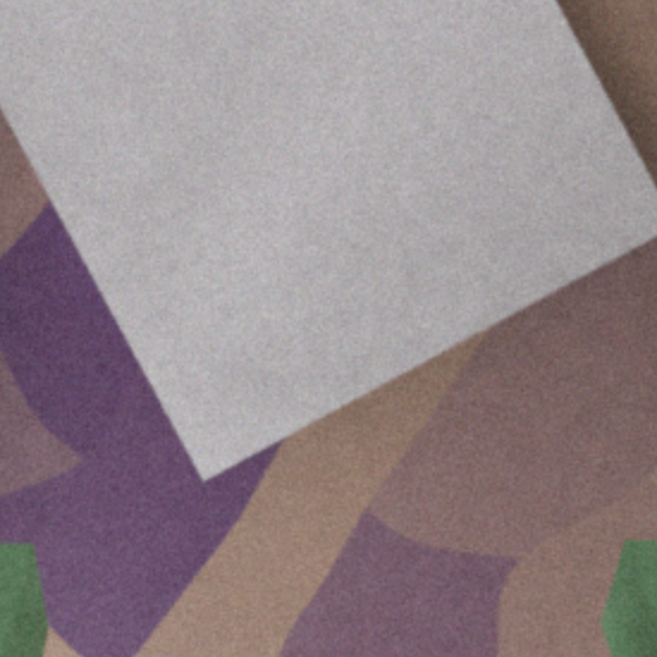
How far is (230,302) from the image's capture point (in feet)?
0.62

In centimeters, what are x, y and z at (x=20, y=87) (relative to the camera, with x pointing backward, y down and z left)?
(-19.1, -4.2, 5.4)

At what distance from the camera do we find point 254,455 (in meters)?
0.20

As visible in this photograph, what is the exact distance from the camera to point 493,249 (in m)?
0.19

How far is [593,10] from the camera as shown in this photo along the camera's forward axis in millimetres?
201

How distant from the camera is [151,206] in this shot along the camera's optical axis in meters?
0.19

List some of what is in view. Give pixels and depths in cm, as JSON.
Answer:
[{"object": "tile", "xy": [314, 118], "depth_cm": 19.1}]

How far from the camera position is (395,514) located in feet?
0.64

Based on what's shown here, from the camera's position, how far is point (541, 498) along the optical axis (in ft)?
0.64

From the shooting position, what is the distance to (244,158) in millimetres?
191
